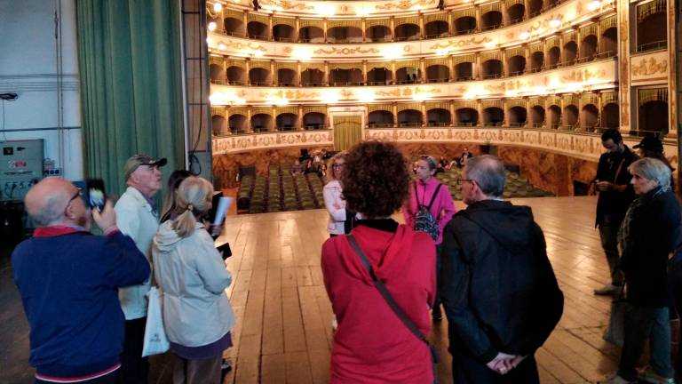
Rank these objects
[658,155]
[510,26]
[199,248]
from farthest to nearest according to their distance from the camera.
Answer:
1. [510,26]
2. [658,155]
3. [199,248]

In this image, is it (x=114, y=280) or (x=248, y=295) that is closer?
(x=114, y=280)

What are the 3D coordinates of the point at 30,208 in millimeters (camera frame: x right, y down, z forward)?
(-1240, 66, 2361)

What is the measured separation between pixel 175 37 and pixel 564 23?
1896 cm

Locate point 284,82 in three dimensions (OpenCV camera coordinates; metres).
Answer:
(-3.08, -5.98, 32.25)

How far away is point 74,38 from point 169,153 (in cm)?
135

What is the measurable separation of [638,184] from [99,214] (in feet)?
10.3

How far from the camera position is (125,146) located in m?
5.66

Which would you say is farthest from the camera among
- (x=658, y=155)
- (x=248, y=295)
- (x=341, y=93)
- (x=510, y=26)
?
(x=341, y=93)

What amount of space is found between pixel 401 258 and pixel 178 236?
128cm

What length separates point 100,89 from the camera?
547 cm

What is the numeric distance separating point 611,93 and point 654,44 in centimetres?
244

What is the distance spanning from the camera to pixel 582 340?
14.8 feet

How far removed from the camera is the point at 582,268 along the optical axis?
6.72 m

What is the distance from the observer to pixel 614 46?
1941 centimetres

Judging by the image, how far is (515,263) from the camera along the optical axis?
2586 mm

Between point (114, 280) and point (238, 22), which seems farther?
point (238, 22)

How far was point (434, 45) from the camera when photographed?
30.5 m

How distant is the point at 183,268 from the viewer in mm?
2918

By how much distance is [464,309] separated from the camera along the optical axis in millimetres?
2549

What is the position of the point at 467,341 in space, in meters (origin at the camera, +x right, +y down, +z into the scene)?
(0.55, 0.65, 2.55)

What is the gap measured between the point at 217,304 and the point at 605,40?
1950 cm

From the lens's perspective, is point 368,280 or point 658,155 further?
point 658,155
